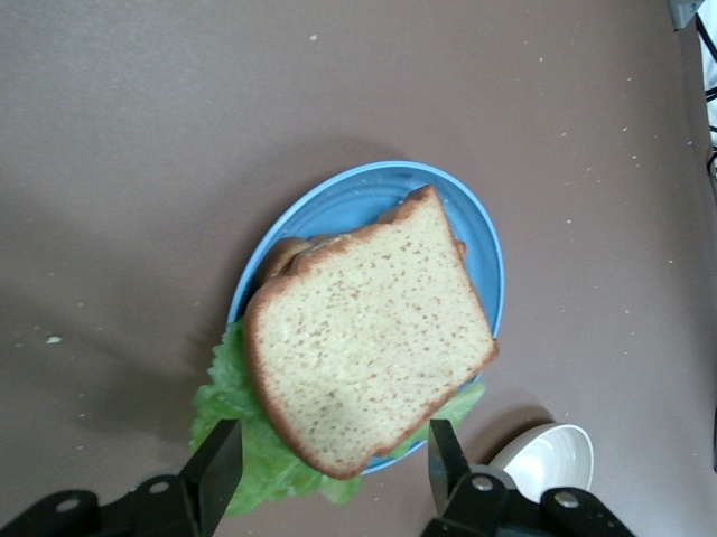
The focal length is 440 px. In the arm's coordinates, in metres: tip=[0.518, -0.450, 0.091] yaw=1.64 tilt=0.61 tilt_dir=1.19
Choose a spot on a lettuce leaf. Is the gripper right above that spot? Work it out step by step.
Lettuce leaf: at (275, 476)
Spot straight below the gripper: (290, 384)
Gap right in the image ≈ -0.011 m
Gap up in the image ≈ -0.048 m
Image right, in the arm's axes = (cos(yaw), sin(yaw)) = (cos(1.64), sin(1.64)) = (-0.069, 0.998)
Image up, in the arm's axes = (-sin(yaw), cos(yaw)) = (-0.998, -0.069)
Move = gap right × image right + gap up × image up = -0.011 × (-0.069, 0.998) + (-0.048) × (-0.998, -0.069) = (0.049, -0.008) m
Target = tip + move = (0.518, -0.450) + (0.049, -0.008) = (0.567, -0.458) m
Length of the move = √(0.049² + (-0.008)²) = 0.050 m
Lined up (within 0.02 m)? 0.050 ≥ 0.02, so no
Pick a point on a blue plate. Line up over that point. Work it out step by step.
Blue plate: at (347, 201)
Spot straight below the gripper: (290, 384)
Gap right in the image ≈ 0.061 m
Gap up in the image ≈ 0.070 m
Image right, in the arm's axes = (cos(yaw), sin(yaw)) = (cos(1.64), sin(1.64)) = (-0.069, 0.998)
Image up, in the arm's axes = (-sin(yaw), cos(yaw)) = (-0.998, -0.069)
Move = gap right × image right + gap up × image up = 0.061 × (-0.069, 0.998) + 0.070 × (-0.998, -0.069) = (-0.074, 0.056) m
Target = tip + move = (0.518, -0.450) + (-0.074, 0.056) = (0.444, -0.394) m
Length of the move = √((-0.074)² + 0.056²) = 0.093 m
Already lined up (within 0.02 m)? 0.093 ≥ 0.02, so no
